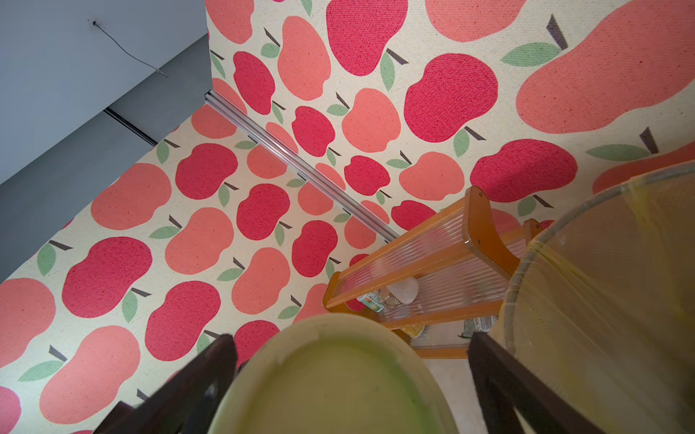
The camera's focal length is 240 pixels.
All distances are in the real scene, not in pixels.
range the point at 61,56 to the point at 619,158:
242.9 centimeters.
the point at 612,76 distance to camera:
32.3 centimeters.
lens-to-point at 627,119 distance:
34.6 centimeters.
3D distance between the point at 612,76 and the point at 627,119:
6.9 centimeters.
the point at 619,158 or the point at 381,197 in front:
The point at 619,158.
